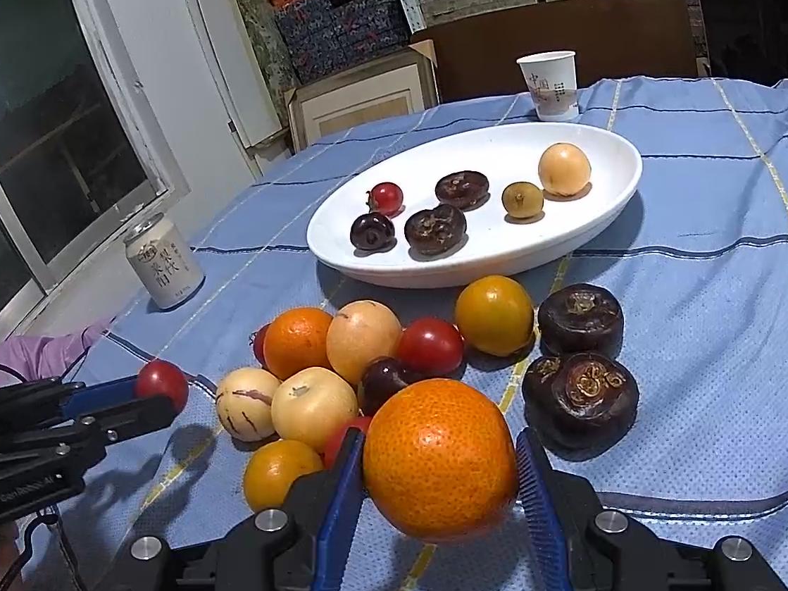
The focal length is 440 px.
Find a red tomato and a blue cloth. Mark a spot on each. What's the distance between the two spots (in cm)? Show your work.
Red tomato: pixel (431, 346), depth ≈ 20.0 cm
Blue cloth: pixel (767, 407), depth ≈ 14.2 cm
Difference in the image plane ≈ 14.2 cm
Depth difference = 20.0 - 14.2 = 5.8 cm
Total distance = √(difference in the image plane² + depth difference²) = √(14.2² + 5.8²) = 15.3 cm
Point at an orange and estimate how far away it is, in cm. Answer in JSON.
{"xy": [439, 454], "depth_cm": 10.4}
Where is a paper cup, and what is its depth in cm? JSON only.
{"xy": [548, 73], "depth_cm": 43.3}
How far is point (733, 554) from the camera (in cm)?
6.1
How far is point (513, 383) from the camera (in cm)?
19.9
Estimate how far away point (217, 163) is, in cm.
134.5
